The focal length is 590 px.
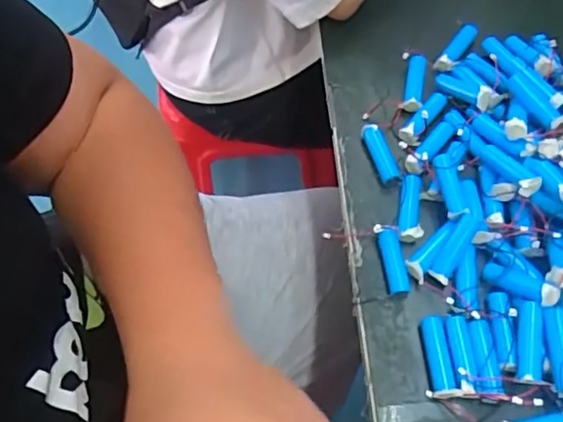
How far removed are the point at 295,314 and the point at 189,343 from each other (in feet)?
1.040

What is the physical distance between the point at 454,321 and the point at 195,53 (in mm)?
453

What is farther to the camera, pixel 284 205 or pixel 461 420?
pixel 284 205

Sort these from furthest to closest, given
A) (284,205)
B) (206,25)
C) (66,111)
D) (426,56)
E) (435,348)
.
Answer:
(206,25)
(284,205)
(426,56)
(435,348)
(66,111)

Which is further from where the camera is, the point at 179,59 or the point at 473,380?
the point at 179,59

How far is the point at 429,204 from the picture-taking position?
17.52 inches

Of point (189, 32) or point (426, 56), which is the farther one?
point (189, 32)

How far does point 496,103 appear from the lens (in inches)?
18.31

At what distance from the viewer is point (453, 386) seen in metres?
0.366

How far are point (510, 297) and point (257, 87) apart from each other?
46.0cm

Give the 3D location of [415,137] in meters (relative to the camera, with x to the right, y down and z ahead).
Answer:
(0.105, -0.057, 0.462)

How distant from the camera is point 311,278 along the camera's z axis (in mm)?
595

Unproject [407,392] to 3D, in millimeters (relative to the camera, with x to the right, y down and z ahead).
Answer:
(82, 117, 384)

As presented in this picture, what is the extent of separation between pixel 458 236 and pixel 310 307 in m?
0.223

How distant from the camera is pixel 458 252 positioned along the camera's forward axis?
407 mm

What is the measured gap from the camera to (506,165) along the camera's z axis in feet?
1.390

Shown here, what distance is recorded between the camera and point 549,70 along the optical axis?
18.54 inches

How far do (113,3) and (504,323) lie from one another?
620 millimetres

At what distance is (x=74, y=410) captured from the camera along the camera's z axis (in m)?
0.352

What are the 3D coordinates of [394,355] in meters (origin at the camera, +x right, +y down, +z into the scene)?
(0.075, 0.096, 0.395)

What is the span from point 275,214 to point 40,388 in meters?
0.323

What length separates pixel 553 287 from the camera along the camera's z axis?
37.0 centimetres

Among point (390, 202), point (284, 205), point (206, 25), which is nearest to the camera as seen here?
point (390, 202)
